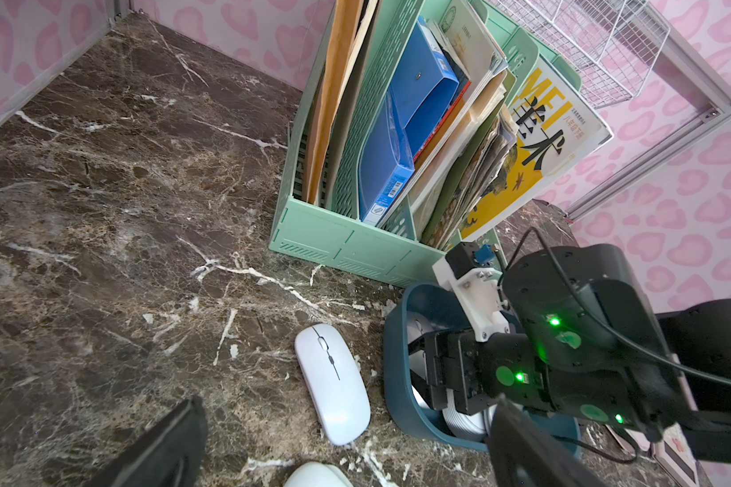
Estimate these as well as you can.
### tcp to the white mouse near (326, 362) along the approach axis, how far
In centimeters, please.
15.9 centimeters

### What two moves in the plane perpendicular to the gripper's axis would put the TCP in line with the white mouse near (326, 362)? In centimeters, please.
1.9 centimeters left and 14.9 centimeters down

